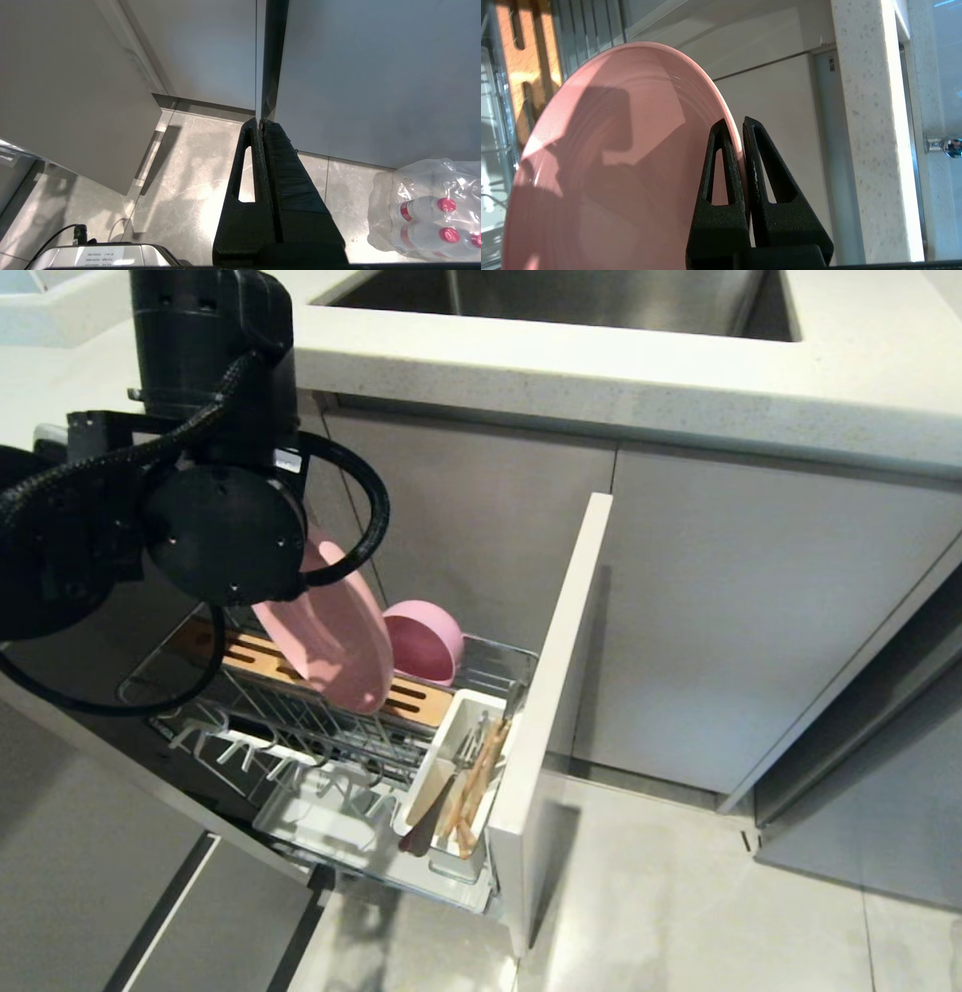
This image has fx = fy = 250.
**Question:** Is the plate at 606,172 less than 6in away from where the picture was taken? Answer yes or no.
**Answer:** No

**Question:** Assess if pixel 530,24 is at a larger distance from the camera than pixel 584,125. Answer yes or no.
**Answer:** Yes

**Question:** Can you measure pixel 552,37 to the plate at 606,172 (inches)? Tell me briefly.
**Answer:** Best guess: 7.2in.

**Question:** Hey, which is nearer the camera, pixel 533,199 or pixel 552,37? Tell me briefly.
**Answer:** Pixel 533,199, by the look of it.

